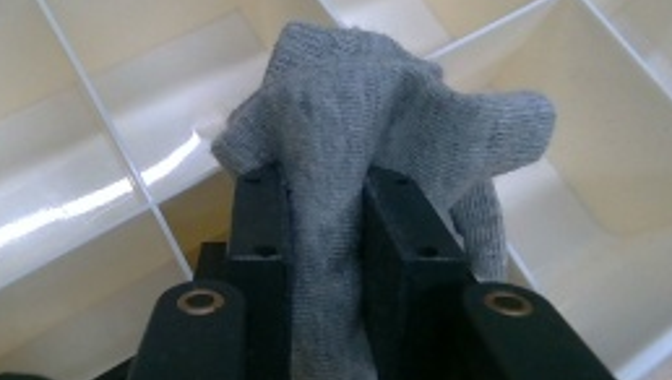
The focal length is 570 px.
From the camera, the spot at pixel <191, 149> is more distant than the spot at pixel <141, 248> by 1.4 inches.
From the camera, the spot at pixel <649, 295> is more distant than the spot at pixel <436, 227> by 1.2 inches.
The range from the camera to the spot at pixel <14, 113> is 6.1 inches.
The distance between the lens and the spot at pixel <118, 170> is 6.2 inches.
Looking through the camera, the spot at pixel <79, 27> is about 5.6 inches away.
